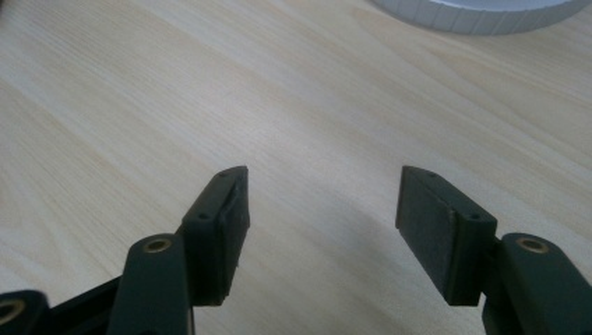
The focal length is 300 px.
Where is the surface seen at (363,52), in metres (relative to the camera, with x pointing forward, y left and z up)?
(0.163, -0.037, 0.062)

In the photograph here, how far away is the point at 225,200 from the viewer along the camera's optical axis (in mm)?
76

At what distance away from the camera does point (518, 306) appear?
2.16 inches

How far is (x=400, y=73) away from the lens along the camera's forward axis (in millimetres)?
157

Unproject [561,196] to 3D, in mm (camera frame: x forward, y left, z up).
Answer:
(132, -117, -13)

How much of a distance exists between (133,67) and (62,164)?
6.3cm

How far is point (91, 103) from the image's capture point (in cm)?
16.4

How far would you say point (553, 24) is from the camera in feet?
0.527

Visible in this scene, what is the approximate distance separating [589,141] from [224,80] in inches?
7.05

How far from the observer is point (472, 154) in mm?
141

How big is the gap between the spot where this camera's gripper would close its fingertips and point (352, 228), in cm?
3.4

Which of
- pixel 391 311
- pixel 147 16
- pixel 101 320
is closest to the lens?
pixel 101 320

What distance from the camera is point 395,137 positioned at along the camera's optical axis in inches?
5.75

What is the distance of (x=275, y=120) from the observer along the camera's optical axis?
0.502ft

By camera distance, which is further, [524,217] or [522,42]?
[522,42]

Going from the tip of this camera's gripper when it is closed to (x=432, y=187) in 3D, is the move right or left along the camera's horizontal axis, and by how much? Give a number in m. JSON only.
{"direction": "right", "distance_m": 0.028}

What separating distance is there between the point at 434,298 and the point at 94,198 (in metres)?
0.161

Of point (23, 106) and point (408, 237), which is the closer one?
point (408, 237)

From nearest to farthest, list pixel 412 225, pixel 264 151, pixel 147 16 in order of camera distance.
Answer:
pixel 412 225
pixel 264 151
pixel 147 16

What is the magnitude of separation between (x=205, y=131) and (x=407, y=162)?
9.9 cm

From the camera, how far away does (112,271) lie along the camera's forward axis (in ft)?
0.443

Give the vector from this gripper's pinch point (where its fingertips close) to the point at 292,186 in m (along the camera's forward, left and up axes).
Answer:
(0.029, 0.010, -0.002)

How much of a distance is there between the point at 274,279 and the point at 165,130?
92 millimetres

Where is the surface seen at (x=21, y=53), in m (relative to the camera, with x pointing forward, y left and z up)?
(0.180, 0.163, 0.068)

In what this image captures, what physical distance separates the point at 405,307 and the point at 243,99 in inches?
4.80

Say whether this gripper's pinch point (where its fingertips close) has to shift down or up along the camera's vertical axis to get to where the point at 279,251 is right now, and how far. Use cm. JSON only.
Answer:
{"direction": "down", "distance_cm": 3.0}

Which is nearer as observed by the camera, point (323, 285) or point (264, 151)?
point (323, 285)
